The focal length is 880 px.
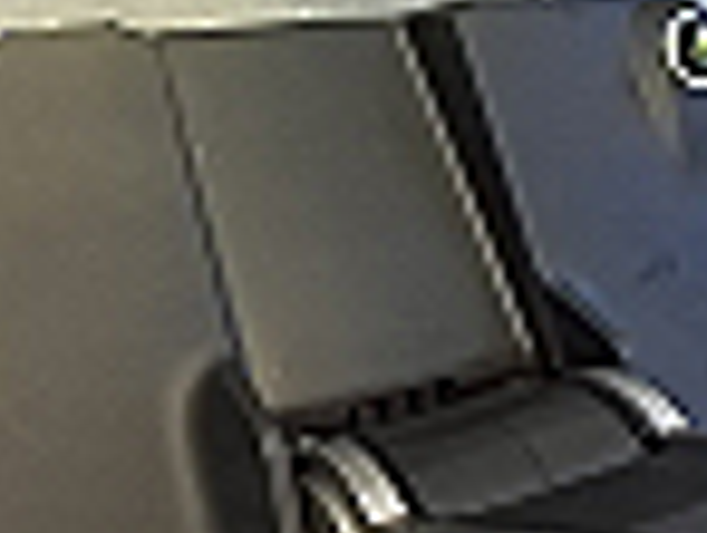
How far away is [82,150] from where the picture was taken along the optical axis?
44.6 cm

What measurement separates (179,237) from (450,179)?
19.1 centimetres

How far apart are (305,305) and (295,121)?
0.12 metres

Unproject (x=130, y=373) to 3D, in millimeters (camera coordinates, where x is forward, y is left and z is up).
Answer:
(425, 108, -51)

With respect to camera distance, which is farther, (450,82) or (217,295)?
(450,82)

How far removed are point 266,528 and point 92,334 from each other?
0.409 feet

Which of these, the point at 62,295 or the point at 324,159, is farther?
the point at 324,159

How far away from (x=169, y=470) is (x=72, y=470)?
0.146 ft

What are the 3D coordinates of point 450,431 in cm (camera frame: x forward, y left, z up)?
(40.7, -4.4, -7.5)

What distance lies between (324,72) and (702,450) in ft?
1.04

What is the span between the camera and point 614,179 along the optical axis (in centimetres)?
56.7

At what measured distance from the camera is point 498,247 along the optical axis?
0.54m

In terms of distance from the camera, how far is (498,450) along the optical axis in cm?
39.5

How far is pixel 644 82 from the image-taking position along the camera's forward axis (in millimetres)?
594

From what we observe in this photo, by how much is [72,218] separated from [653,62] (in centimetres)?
39.7

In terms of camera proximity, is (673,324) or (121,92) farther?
(673,324)

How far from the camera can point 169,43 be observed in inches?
20.65

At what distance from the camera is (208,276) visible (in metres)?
0.45

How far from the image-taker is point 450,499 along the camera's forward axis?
1.223 ft

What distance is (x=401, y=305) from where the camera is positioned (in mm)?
518

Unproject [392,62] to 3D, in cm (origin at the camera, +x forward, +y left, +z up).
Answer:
(57.9, -2.5, 13.5)
